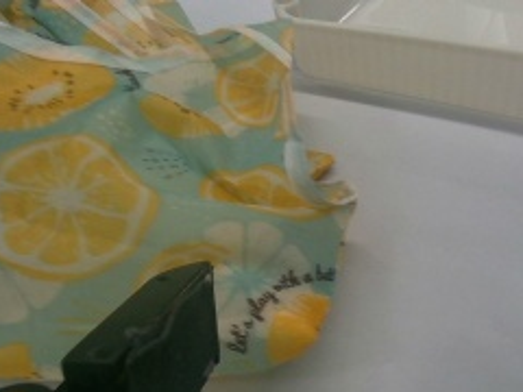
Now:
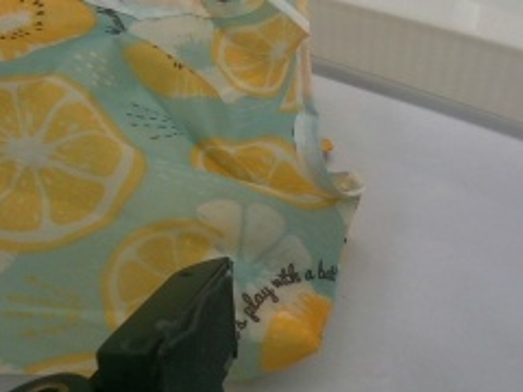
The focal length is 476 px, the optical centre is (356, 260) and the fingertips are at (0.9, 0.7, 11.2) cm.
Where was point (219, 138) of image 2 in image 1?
[223, 170]
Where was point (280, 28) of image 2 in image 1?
[273, 61]
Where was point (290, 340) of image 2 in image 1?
[291, 335]
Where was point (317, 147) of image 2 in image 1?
[304, 168]
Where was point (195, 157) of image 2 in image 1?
[203, 189]
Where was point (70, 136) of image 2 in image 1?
[97, 183]
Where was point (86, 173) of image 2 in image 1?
[111, 212]
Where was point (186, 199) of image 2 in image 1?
[195, 224]
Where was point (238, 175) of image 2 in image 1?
[243, 199]
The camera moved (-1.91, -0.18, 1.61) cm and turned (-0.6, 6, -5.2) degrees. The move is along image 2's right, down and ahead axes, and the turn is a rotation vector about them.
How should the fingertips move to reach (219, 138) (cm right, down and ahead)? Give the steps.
Same point in image 1: (223, 170)
Lens distortion: small
With the camera's turn undone = (223, 170) rotated by (0.6, -6, 5.2) degrees = (177, 147)
Shift in x = 177 - 219 = -42 px
Pixels from centre = 177 - 356 = -179 px
Depth = (focal length * move right - pixels from centre * move ahead) / shift = (476 * (-1.91) - (-179) * 1.61) / (-42) = (-909.16 - (-288.19)) / (-42) = -620.97 / (-42) = 14.8 cm
Right of the camera = (x - centre x) * depth / focal length = (219 - 356) * 14.8 / 476 = -4.3 cm
Down from the camera = (y - centre y) * depth / focal length = (138 - 260) * 14.8 / 476 = -3.8 cm
Offset = (right, down, depth) - fingertips = (-4.3, -3.8, 14.8) - (0.9, 0.7, 11.2) = (-5.2, -4.5, 3.6) cm
Between the fingers? no
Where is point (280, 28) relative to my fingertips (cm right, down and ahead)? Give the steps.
Same point in image 1: (273, 61)
Lens distortion: small
With the camera's turn undone = (273, 61) rotated by (0.6, -6, 5.2) degrees = (239, 41)
Shift in x = 239 - 280 = -41 px
Pixels from centre = 239 - 356 = -117 px
Depth = (focal length * move right - pixels from centre * move ahead) / shift = (476 * (-1.91) - (-117) * 1.61) / (-41) = (-909.16 - (-188.37)) / (-41) = -720.79 / (-41) = 17.6 cm
Right of the camera = (x - centre x) * depth / focal length = (280 - 356) * 17.6 / 476 = -2.8 cm
Down from the camera = (y - centre y) * depth / focal length = (28 - 260) * 17.6 / 476 = -8.6 cm
Offset = (right, down, depth) - fingertips = (-2.8, -8.6, 17.6) - (0.9, 0.7, 11.2) = (-3.7, -9.3, 6.4) cm
Between the fingers? no
